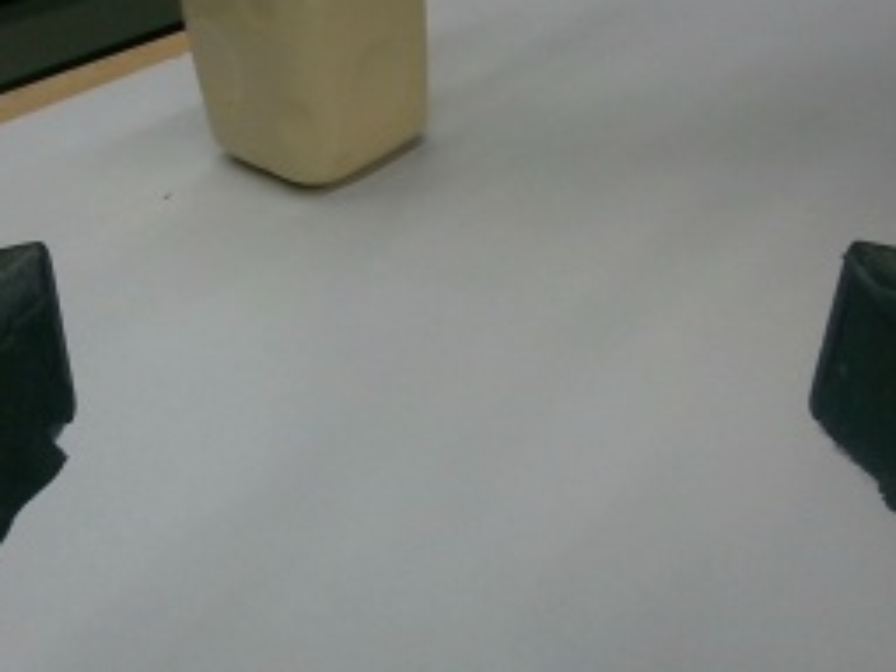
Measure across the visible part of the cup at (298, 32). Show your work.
Physical size ≈ 9.8 cm
Endpoints: (186, 35), (424, 29)
Apparent size = √((424 - 186)² + (35 - 29)²) = 238 px
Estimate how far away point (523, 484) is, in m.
0.201
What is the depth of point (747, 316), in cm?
25.0
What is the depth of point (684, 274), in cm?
26.9
